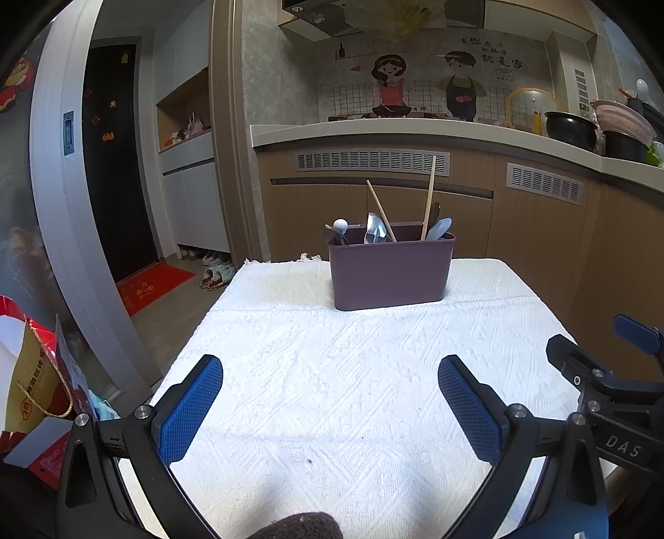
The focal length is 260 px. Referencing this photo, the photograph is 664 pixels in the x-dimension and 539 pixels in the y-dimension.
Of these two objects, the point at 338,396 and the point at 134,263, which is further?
the point at 134,263

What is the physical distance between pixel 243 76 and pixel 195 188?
3.240 ft

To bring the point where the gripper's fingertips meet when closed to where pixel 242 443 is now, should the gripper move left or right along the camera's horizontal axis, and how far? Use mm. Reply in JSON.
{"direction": "left", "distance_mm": 84}

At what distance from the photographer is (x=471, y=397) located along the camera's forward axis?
7.5 cm

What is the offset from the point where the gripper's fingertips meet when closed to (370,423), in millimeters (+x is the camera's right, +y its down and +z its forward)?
(38, 101, 87)

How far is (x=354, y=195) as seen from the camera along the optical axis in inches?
35.72

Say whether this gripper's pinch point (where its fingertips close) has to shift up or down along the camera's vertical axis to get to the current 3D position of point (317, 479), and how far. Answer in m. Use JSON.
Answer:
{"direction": "down", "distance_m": 0.132}

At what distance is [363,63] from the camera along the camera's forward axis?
1056mm

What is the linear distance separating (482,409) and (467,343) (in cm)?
26.8

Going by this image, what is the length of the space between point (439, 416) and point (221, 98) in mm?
1220

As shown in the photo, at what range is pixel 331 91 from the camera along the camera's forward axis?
1.232 metres

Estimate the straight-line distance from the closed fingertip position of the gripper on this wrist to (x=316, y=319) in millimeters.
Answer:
239

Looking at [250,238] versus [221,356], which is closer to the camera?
[221,356]

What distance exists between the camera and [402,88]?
3.443 ft

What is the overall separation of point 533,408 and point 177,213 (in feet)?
7.615

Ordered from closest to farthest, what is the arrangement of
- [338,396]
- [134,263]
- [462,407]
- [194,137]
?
[462,407] → [338,396] → [194,137] → [134,263]

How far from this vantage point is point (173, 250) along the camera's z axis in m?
2.057

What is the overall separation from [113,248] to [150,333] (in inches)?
43.51

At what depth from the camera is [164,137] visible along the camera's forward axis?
1579 millimetres

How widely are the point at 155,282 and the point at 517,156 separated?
2265mm

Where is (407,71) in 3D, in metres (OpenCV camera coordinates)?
(0.413, -1.138, 0.983)

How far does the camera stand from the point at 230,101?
79.6cm

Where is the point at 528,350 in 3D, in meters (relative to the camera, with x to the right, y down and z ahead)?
(0.273, 0.094, 0.266)

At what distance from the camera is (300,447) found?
0.198 metres

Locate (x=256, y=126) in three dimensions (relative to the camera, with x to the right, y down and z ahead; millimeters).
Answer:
(-330, -689, 947)

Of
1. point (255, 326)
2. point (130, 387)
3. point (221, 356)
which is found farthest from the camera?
point (130, 387)

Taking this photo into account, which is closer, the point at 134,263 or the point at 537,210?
the point at 537,210
